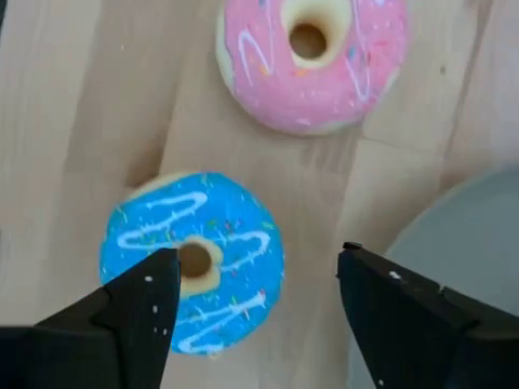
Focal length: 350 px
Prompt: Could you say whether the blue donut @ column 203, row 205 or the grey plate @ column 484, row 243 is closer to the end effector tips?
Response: The blue donut

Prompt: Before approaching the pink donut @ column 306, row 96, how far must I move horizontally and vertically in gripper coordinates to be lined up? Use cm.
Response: Right 2.3 cm, up 4.3 cm

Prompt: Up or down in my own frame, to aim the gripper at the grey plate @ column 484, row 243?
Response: Down

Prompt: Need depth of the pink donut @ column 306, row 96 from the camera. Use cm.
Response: 14.5 cm

